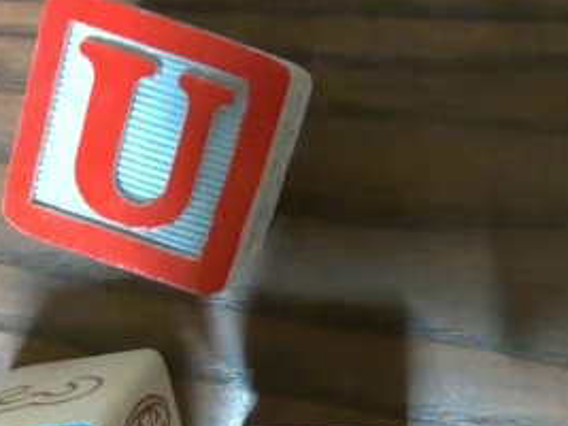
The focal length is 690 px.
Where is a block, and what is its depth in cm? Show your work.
Pixel: (164, 107)
Endpoints: (107, 263), (185, 27)
Size in pixels = √((185 − 107)² + (263 − 27)²) = 249 px
Physical size ≈ 3.0 cm
Distance = focal length × physical size ÷ size in pixels = 690 × 3.0 ÷ 249 = 8.3 cm
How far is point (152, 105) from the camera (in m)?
0.082
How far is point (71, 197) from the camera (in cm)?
8.6
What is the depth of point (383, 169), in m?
0.111
